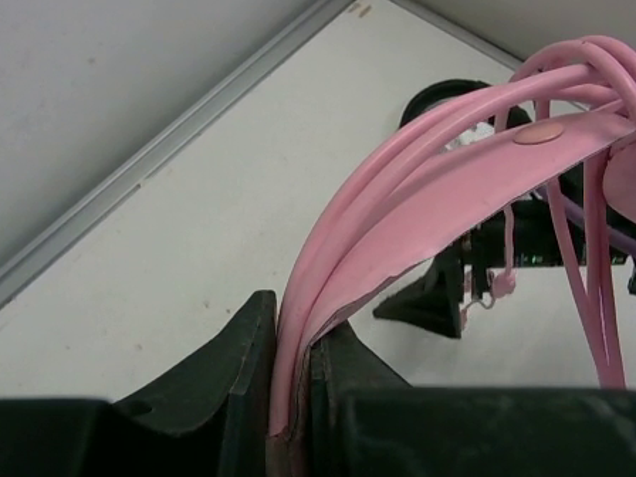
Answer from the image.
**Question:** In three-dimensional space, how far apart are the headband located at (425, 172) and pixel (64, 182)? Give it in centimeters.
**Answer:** 69.3 centimeters

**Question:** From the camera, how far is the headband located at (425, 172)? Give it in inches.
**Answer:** 4.8 inches

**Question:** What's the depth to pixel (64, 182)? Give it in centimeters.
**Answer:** 71.5 centimeters

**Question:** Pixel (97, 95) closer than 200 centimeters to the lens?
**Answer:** yes

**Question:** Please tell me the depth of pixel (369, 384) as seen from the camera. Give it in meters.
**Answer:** 0.084 meters

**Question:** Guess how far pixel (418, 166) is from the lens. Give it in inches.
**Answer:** 4.8 inches

